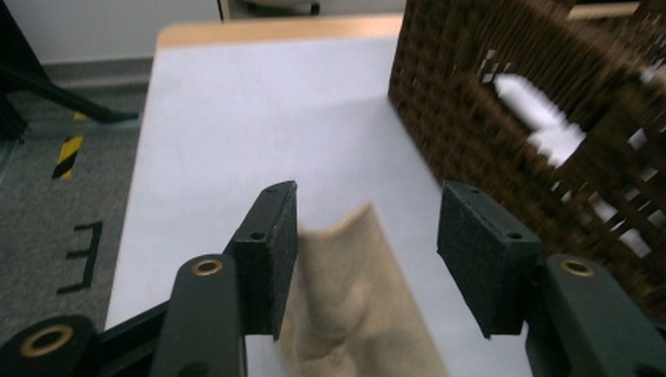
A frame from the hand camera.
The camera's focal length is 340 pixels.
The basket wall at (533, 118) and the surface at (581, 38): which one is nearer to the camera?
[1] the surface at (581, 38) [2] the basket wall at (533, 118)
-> 1
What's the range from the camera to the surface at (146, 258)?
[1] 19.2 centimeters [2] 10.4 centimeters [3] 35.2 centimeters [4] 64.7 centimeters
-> 1
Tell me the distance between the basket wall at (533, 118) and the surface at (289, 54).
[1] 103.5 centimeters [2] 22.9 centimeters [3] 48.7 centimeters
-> 2
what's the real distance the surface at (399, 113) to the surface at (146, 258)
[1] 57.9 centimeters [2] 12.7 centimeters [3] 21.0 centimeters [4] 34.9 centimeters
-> 3
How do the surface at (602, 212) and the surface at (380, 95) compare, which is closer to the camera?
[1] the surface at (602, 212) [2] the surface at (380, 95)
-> 1
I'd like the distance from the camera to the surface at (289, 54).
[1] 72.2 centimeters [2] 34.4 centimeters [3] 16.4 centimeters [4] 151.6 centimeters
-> 2
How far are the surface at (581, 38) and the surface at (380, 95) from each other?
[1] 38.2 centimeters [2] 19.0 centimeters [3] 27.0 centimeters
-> 2
